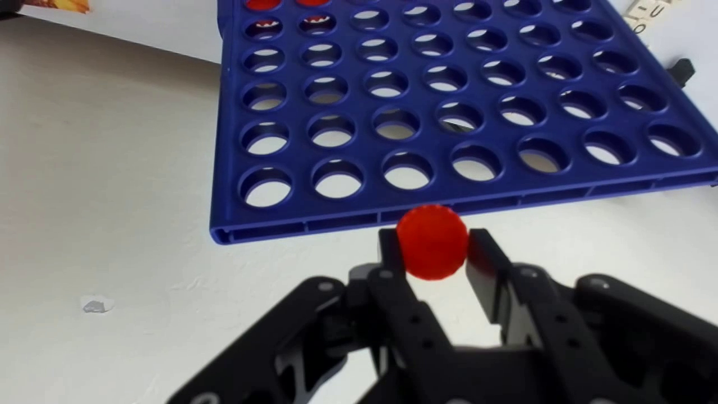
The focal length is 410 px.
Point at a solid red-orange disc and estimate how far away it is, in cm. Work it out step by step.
Pixel: (432, 233)
Edges: (425, 205), (443, 278)
Span in pixels = √((443 - 425)² + (278 - 205)²) = 75 px
Actual span ≈ 2.9 cm
Depth = focal length · actual span / span in pixels = 410 · 2.9 / 75 = 15.9 cm
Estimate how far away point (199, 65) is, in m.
0.431
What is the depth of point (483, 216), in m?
0.552
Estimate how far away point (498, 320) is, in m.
0.136
